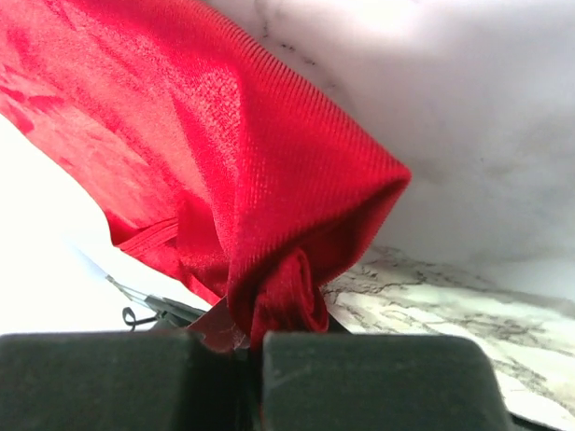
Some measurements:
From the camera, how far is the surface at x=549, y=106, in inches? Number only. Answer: 2.5
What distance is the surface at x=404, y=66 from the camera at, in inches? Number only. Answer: 2.9
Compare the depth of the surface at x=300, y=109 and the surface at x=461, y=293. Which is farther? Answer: surface at x=461, y=293
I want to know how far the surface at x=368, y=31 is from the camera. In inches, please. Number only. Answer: 2.9
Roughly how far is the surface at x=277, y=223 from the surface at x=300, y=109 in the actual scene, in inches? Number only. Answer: 1.1
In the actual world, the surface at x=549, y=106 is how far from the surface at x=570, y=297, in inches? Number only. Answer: 2.1
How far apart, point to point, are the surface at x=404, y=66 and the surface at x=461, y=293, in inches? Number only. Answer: 3.0
